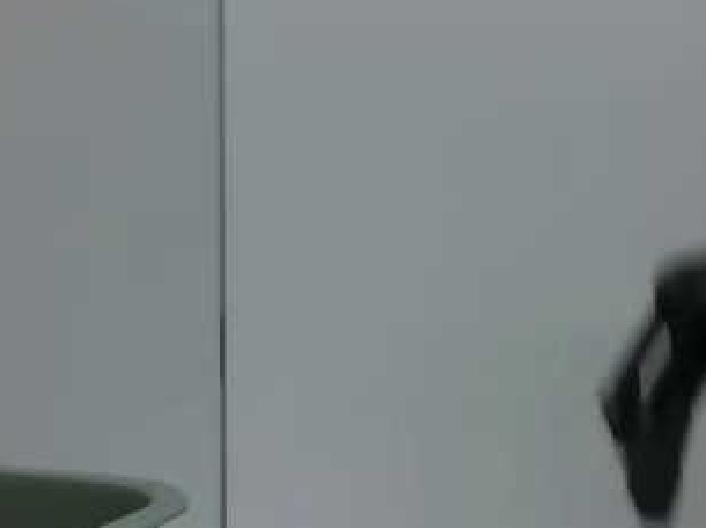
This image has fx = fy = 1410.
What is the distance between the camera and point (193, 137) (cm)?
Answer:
approx. 86.6 cm
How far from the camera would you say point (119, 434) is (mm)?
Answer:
approx. 796 mm
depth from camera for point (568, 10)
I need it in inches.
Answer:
approx. 32.9 in
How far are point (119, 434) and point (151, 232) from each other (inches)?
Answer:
approx. 4.7 in
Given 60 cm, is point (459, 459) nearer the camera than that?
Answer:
no
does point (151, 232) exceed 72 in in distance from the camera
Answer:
no
